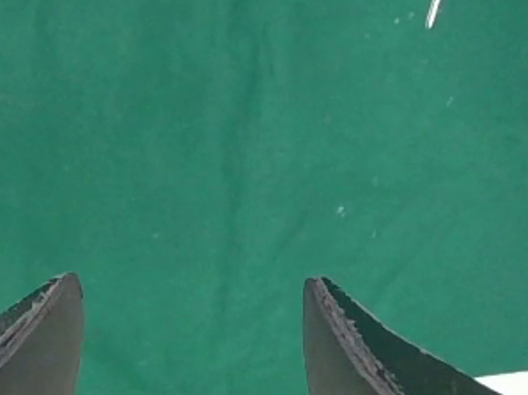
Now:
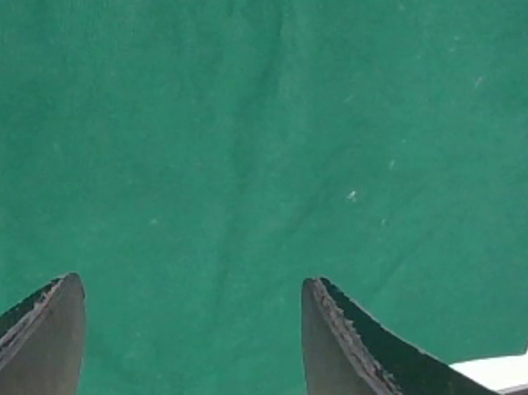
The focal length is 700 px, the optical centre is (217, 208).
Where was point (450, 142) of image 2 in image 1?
[430, 158]
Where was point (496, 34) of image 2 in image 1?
[461, 57]
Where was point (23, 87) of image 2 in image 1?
[34, 115]
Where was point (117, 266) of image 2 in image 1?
[125, 277]
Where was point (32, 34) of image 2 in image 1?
[40, 69]
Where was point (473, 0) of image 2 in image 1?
[435, 27]
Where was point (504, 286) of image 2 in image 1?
[502, 299]
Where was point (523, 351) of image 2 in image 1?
out of view
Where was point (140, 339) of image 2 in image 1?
[150, 348]
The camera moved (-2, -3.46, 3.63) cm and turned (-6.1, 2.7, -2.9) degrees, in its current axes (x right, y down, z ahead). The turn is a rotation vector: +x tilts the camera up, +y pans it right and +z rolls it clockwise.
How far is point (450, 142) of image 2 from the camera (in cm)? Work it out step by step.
Match in image 1: (430, 158)
Lens distortion: small
Without the rotation = (430, 158) rotated by (6.1, -2.7, 2.9) degrees = (401, 94)
Shift in x = 401 - 450 = -49 px
Pixels from centre = 401 - 217 = 184 px
Depth = (focal length * move right - pixels from centre * move ahead) / shift = (700 * (-2) - 184 * 3.63) / (-49) = (-1400 - 667.92) / (-49) = -2067.92 / (-49) = 42.2 cm
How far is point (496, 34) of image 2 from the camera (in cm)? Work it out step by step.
Match in image 1: (461, 57)
Lens distortion: small
Without the rotation = (461, 57) rotated by (6.1, -2.7, 2.9) degrees = (440, -8)
Shift in x = 440 - 496 = -56 px
Pixels from centre = 440 - 217 = 223 px
Depth = (focal length * move right - pixels from centre * move ahead) / shift = (700 * (-2) - 223 * 3.63) / (-56) = (-1400 - 809.49) / (-56) = -2209.49 / (-56) = 39.5 cm
